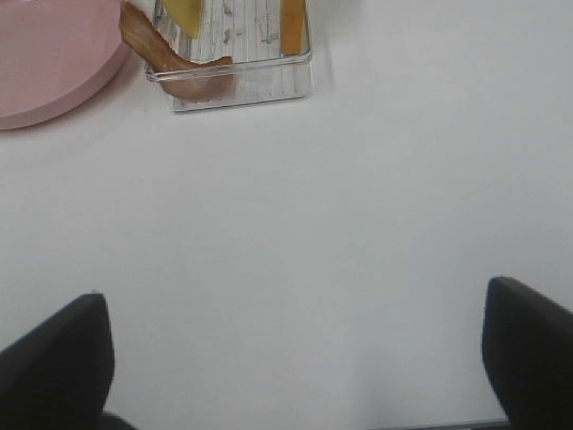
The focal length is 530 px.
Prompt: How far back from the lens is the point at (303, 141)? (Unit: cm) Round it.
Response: 42 centimetres

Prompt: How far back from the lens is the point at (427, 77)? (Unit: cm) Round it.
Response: 44 centimetres

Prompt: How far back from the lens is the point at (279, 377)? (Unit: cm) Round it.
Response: 33 centimetres

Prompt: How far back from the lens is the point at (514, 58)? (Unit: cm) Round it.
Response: 44 centimetres

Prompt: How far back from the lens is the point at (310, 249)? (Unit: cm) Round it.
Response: 37 centimetres

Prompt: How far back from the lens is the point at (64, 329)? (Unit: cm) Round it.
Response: 10 centimetres

